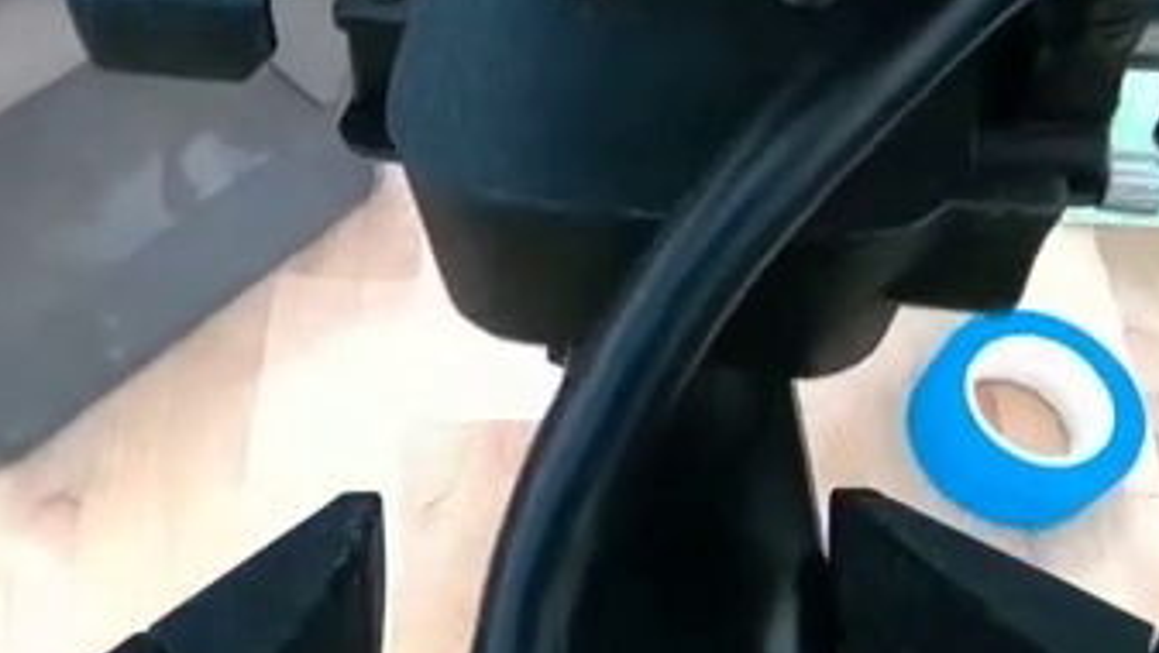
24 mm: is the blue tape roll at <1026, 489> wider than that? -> yes
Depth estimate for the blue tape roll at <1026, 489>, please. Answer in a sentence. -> The blue tape roll at <1026, 489> has a depth from the camera of 31.6 cm.
